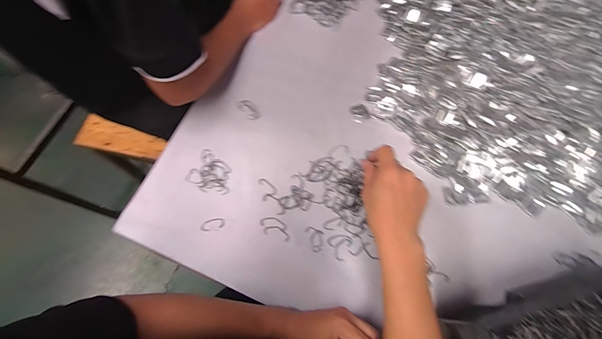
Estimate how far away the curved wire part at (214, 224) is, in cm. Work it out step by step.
Opposite edges: (200, 226), (225, 223)
Physical span: about 4.0 cm
Span in the image = sqrt((225 - 200)^2 + (226 - 223)^2) = 25 px
Focal length: about 290 px
Distance from the camera = focal length * physical span / span in the image = 290 * 4.0 / 25 = 46.4 cm
